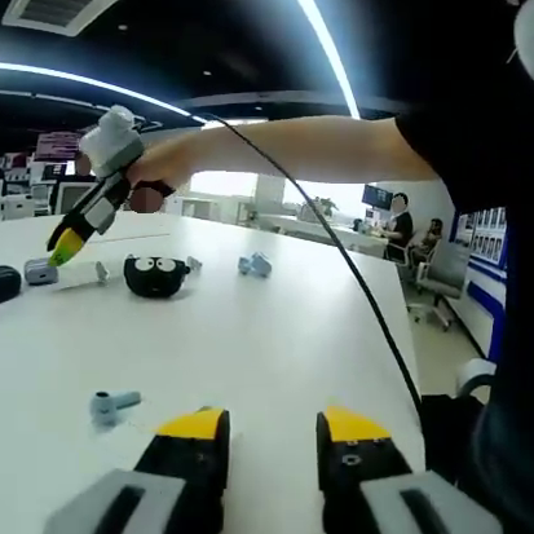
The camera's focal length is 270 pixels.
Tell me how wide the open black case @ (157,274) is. That'd be about 4.4 centimeters.
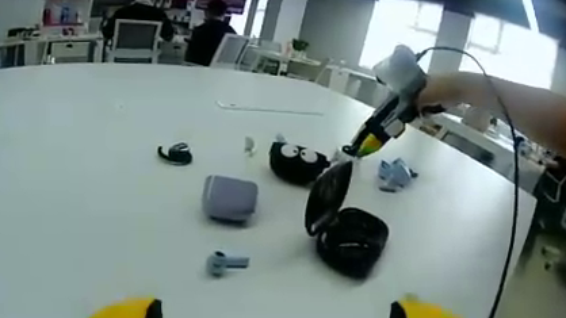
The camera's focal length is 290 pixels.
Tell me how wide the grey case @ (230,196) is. That'd be about 4.8 centimeters.
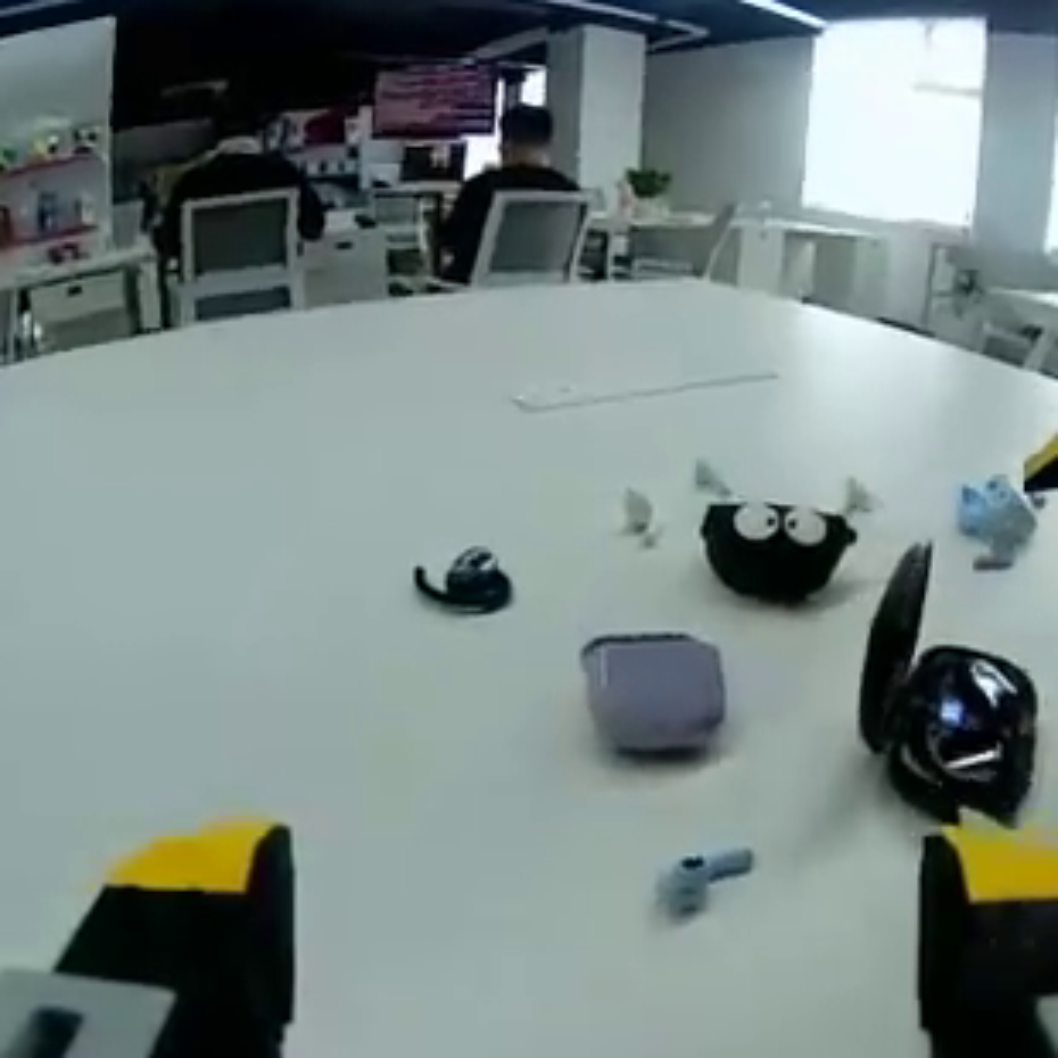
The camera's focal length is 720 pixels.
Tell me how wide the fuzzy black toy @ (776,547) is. That'd be about 4.4 centimeters.
